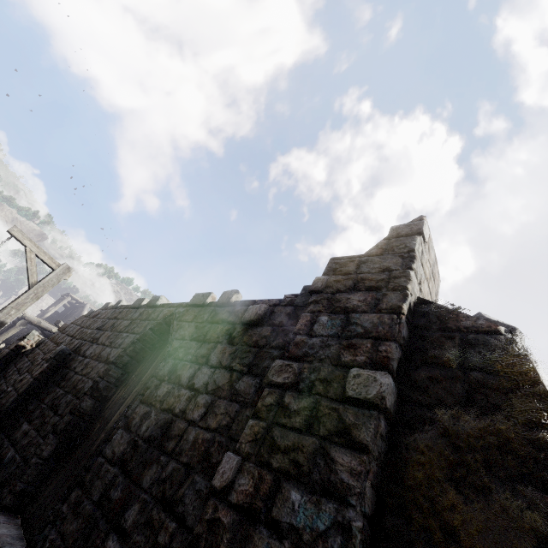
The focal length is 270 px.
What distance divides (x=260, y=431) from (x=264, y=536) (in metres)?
0.78

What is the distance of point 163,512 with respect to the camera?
2930 millimetres

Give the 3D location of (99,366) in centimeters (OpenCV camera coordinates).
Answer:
(-413, 218, 649)

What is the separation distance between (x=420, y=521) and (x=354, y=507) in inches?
17.9

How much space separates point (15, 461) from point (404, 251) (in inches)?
317

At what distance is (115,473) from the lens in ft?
12.3

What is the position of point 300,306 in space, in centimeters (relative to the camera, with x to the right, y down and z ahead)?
(41, 51, 434)

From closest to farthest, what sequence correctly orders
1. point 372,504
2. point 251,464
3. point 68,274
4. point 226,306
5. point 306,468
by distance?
1. point 372,504
2. point 306,468
3. point 251,464
4. point 226,306
5. point 68,274

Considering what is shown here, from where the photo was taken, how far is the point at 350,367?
2750 millimetres

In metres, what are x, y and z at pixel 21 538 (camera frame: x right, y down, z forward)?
(-3.87, 4.06, 4.21)

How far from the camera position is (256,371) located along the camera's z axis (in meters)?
3.80

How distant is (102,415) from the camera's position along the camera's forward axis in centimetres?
554

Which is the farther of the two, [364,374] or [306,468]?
[364,374]

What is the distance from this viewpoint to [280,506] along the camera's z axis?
213 centimetres

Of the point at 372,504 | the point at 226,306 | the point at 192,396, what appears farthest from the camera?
the point at 226,306

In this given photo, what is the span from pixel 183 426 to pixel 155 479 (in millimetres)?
620

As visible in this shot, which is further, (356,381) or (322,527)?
(356,381)

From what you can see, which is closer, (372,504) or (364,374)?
(372,504)

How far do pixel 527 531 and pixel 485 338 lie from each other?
1.44 metres

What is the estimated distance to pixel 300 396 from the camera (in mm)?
2781

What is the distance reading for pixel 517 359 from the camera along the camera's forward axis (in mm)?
2316

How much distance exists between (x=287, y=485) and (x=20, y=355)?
13.2 meters

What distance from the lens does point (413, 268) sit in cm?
341
